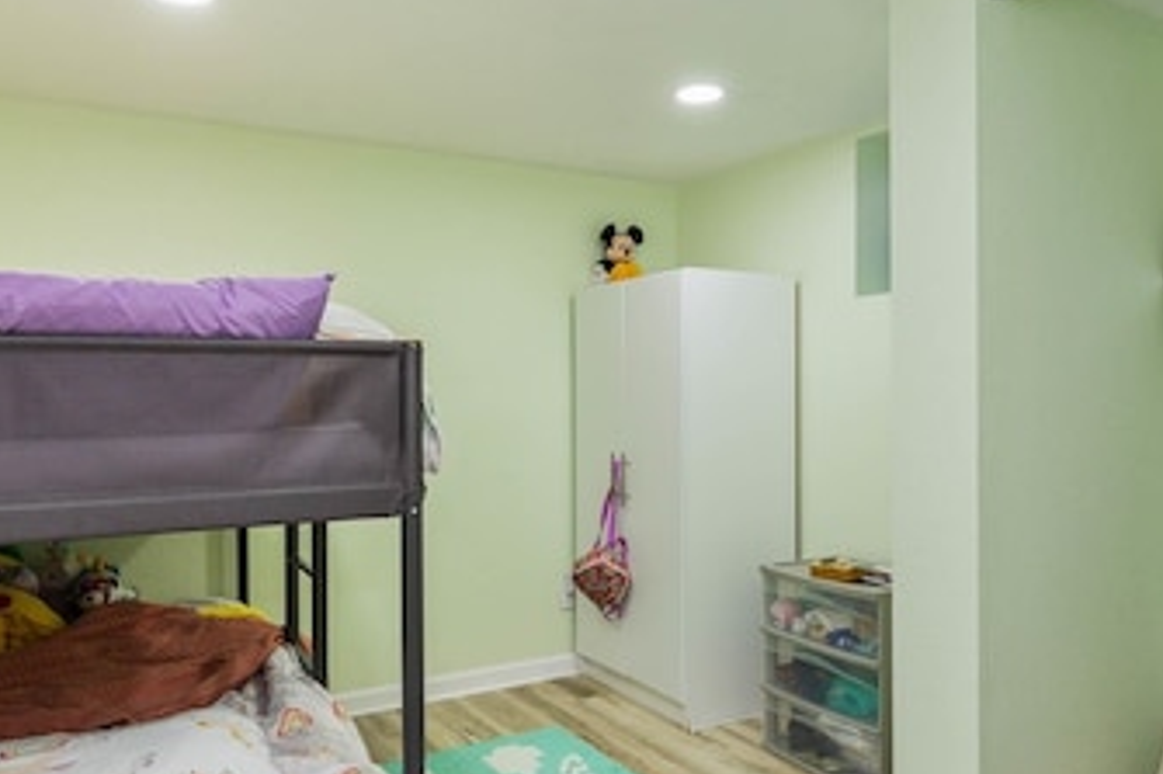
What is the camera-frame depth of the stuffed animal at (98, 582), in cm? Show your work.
Opposite edges: (68, 606), (136, 589)
Actual size across the line of sight ≈ 22.3 cm
Size in the image = √((136 − 68)² + (606 − 589)²) = 70 px
Focal length ≈ 920 px
Distance = focal length × actual size ÷ size in the image = 920 × 22.3 ÷ 70 = 293.1 cm
